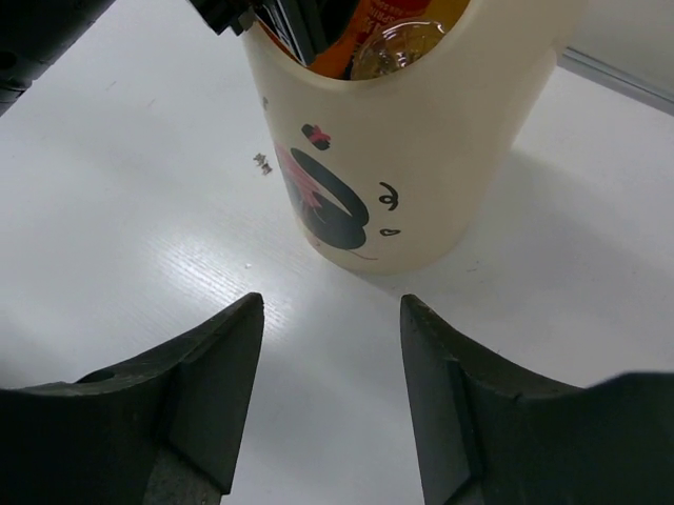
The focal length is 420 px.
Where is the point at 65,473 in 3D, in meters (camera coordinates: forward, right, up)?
(0.051, -0.035, -0.028)

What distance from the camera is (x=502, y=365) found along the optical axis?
8.4 cm

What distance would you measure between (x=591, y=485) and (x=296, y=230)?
41.6 centimetres

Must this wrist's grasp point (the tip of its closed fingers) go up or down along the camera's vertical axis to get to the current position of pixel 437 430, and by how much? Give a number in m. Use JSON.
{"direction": "down", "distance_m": 0.021}

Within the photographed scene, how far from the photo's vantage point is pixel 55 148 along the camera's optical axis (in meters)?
0.49

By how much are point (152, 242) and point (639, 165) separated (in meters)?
0.55

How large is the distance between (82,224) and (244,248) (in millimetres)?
188

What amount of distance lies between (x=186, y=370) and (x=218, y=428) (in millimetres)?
27

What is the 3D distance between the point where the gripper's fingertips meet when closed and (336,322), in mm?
267

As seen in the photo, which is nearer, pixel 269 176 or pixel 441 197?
pixel 441 197

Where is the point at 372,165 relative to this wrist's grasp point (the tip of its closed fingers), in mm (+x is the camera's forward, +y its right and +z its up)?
(78, 20, 65)

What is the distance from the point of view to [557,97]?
499 mm

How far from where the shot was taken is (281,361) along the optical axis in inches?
15.71

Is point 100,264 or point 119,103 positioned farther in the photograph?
point 119,103

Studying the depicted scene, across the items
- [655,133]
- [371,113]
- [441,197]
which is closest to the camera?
[371,113]

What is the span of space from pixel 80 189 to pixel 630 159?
2.072 ft

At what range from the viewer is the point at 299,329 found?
0.41m

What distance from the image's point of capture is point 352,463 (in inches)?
14.41

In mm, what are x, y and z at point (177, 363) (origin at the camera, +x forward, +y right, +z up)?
(83, -34, -23)

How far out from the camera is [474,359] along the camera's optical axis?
0.09 meters

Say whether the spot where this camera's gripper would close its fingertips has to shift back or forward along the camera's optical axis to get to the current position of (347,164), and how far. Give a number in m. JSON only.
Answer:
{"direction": "forward", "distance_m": 0.083}

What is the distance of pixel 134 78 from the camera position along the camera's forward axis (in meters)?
0.53

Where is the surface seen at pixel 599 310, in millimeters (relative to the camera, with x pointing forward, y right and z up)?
(407, 252, -61)

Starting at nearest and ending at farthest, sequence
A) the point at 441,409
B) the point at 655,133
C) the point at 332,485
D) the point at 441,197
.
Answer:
the point at 441,409
the point at 441,197
the point at 332,485
the point at 655,133

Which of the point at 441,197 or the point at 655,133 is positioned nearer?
the point at 441,197

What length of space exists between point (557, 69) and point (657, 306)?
306 millimetres

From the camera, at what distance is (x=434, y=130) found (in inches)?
7.94
